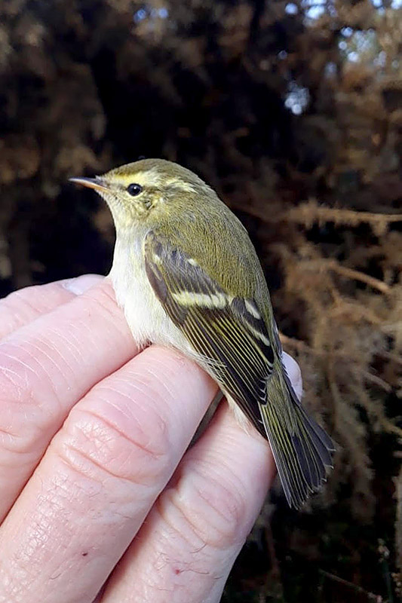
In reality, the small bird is 2.9 cm wide.
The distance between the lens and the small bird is 16.3 cm.
